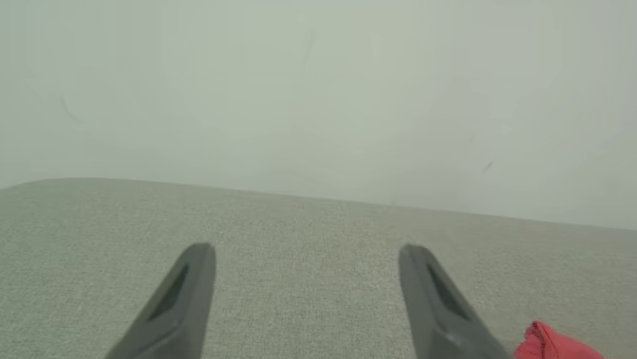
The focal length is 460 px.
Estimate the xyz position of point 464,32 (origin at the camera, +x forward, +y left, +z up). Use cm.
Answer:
(60.8, -18.1, 18.0)

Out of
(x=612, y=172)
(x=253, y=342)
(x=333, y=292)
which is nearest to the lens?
(x=253, y=342)

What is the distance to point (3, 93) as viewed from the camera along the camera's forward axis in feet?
2.008

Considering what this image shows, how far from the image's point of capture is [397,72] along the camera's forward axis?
622 mm

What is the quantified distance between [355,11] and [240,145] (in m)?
0.224

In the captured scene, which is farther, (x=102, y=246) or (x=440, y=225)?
(x=440, y=225)

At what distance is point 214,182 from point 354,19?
0.937 ft

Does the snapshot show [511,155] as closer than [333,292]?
No

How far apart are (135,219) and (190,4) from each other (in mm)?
311

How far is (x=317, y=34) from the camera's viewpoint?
1.977 feet

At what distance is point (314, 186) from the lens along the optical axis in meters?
0.670

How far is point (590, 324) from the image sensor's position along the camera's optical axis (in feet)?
1.025

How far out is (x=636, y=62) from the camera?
0.625 m

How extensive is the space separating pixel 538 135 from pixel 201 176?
1.548ft

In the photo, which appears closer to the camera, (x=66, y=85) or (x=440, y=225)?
(x=440, y=225)

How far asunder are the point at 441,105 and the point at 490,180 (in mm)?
135

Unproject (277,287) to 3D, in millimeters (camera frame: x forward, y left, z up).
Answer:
(313, 28, -75)

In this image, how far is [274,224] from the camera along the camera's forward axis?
0.403m

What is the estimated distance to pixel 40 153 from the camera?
64.2cm

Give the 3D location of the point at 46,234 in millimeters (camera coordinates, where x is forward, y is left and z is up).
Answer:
(364, 225, -44)

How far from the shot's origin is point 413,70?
0.622m

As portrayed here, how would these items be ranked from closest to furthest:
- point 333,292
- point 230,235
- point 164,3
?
point 333,292 < point 230,235 < point 164,3

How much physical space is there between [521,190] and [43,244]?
0.615m
